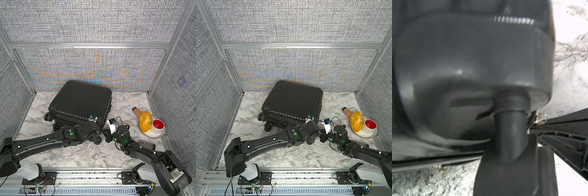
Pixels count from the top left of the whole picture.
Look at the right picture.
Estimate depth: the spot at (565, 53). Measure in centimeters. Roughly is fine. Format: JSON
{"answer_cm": 31}
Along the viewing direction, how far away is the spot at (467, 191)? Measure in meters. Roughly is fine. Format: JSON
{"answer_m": 0.23}
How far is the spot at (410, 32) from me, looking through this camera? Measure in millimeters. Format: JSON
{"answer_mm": 61}
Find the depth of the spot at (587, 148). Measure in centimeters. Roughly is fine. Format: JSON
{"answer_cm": 13}
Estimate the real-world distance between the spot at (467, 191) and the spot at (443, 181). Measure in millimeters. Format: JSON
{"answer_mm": 39}
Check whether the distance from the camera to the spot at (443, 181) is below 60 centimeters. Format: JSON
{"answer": true}
